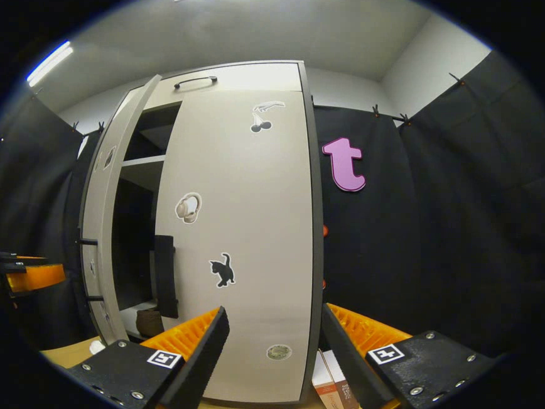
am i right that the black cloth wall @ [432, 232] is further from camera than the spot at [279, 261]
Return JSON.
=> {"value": true}
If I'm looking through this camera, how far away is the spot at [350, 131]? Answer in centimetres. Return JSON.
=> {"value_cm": 88.6}
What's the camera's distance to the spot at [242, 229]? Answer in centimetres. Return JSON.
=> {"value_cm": 29.8}
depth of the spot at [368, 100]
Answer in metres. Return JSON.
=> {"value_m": 1.407}
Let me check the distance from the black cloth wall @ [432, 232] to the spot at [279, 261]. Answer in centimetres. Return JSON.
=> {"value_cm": 77.7}
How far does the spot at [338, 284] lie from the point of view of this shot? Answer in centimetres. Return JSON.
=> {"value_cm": 70.4}
